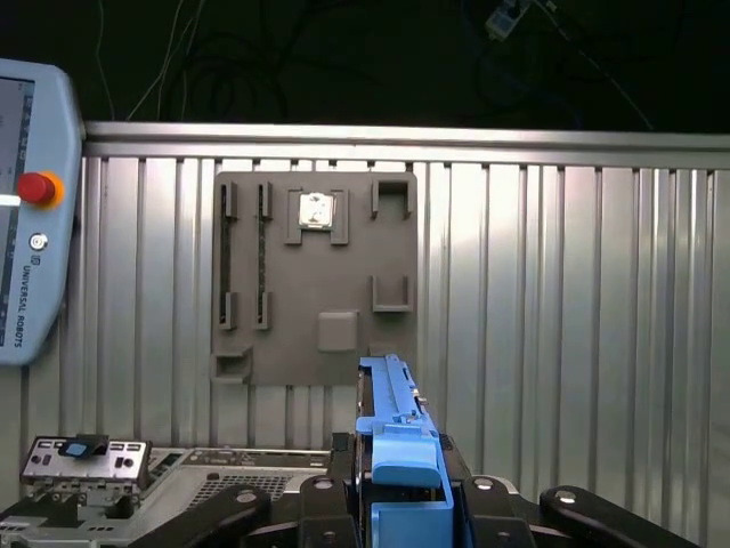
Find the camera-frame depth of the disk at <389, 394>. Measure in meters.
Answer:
The depth is 0.176 meters.
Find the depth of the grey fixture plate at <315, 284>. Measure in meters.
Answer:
The depth is 0.458 meters.
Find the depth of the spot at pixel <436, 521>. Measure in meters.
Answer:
The depth is 0.108 meters.
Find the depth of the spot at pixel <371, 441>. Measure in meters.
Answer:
The depth is 0.135 meters.
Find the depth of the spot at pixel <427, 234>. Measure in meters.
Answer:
The depth is 0.469 meters.
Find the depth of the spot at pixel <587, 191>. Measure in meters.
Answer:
The depth is 0.470 meters.
